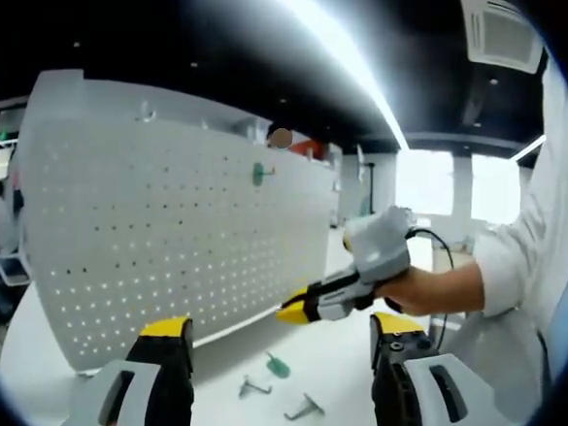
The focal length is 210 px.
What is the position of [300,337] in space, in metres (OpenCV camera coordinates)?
(0.035, 0.249, 0.360)

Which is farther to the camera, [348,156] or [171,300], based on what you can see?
[348,156]

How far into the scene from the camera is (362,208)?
2.169m

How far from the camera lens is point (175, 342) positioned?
2.79 inches

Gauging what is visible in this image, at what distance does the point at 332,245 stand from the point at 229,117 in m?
2.819

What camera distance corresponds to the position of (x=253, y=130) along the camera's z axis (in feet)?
9.223

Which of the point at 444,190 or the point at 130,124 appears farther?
the point at 444,190

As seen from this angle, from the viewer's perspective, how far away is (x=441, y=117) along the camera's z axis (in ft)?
9.478

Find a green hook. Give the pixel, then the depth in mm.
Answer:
[276,365], 267 mm

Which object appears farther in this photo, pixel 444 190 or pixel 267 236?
pixel 444 190

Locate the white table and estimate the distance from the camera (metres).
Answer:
[353, 352], 0.302 metres

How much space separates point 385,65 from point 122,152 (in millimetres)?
3100

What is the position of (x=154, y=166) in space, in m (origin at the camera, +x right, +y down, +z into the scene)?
(-0.174, -0.065, 0.235)

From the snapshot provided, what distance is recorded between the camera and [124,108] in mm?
1812

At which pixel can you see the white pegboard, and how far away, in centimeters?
(160, 237), 25.1 centimeters

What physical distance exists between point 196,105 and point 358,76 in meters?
2.323

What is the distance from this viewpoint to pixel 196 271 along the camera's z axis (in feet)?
0.986

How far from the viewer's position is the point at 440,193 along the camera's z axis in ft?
13.530

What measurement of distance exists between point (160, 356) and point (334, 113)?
4270mm

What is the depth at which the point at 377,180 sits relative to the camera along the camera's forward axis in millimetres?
5009
